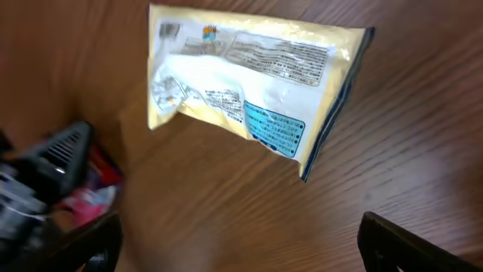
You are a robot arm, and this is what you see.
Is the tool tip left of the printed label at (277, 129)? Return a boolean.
true
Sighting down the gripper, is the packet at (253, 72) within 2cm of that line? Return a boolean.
false
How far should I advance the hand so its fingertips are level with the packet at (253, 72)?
approximately 14.6cm
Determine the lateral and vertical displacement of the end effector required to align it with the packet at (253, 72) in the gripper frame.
right by 1.2cm, up by 3.1cm
